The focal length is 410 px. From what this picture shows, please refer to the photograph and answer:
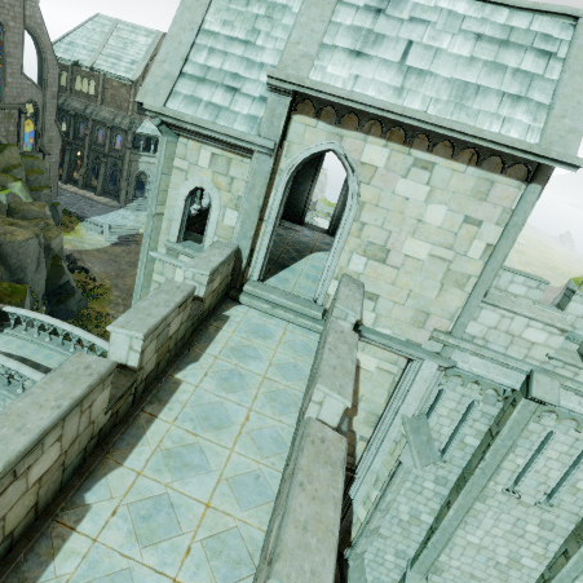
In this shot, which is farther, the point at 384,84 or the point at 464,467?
the point at 464,467

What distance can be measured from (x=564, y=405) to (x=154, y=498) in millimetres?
10454

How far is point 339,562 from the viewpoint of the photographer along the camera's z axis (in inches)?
588

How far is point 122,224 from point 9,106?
15501 millimetres

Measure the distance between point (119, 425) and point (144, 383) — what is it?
32.0 inches

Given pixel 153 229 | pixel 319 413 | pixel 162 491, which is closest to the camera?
pixel 162 491

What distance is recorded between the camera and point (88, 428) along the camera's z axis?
19.2ft

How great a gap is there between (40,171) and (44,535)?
138ft

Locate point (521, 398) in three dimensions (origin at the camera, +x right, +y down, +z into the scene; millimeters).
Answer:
(5857, 2663, 11348)

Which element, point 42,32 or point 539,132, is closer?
point 539,132

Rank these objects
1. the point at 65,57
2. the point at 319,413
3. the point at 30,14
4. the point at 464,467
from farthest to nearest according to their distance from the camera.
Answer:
the point at 65,57, the point at 30,14, the point at 464,467, the point at 319,413

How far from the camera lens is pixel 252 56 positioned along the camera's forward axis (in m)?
10.1

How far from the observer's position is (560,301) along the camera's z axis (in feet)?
47.0

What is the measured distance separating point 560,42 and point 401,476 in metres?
11.7

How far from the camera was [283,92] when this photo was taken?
30.2 ft

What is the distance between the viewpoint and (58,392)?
5.23 m

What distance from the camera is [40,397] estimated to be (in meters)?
5.11

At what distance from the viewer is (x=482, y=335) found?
11.2 meters

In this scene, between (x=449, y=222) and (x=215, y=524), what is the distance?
8061 millimetres

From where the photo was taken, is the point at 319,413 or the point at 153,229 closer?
the point at 319,413

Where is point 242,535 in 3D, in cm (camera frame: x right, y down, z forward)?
(-71, 337, 616)

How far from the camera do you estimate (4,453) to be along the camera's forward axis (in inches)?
172

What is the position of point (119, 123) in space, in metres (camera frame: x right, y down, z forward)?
(-20.55, -20.13, 46.31)
